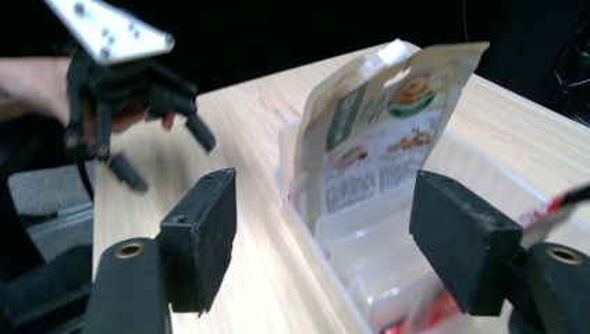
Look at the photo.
Operator: how far away is pixel x=52, y=180 from the camera in this shot
Robot: around 1.313 meters
Operator: For this image, is the camera closer to pixel x=343, y=152 or not, when compared with pixel x=35, y=92? (yes/no)
Robot: yes
Operator: what depth is pixel x=426, y=16 at
Robot: around 1.323 meters
Operator: From the viewpoint of this shot, is pixel x=125, y=60 under 0.13 meters away? (yes/no)
Robot: no
